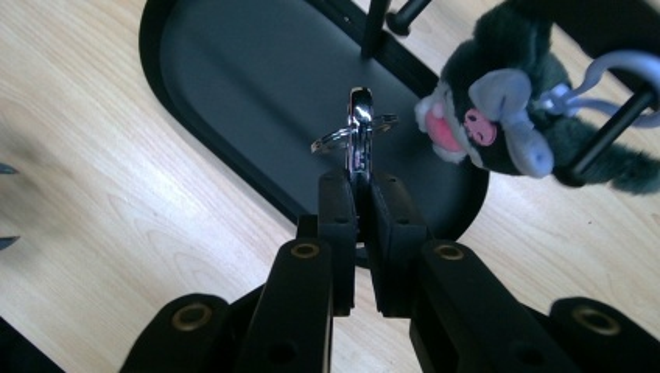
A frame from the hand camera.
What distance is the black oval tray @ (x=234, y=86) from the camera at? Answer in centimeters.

Roughly 28.2 cm

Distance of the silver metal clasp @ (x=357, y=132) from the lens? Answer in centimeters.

Roughly 9.9 cm

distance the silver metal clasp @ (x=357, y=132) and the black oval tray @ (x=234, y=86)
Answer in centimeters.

Roughly 21.5 cm

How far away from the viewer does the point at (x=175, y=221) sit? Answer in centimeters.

Roughly 28.5 cm

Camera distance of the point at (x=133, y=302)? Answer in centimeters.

Roughly 28.7 cm

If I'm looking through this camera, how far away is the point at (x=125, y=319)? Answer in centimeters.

Roughly 28.7 cm

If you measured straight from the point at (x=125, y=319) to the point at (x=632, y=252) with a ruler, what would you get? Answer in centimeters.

Roughly 43.4 cm

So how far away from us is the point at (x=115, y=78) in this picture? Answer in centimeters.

Roughly 28.4 cm

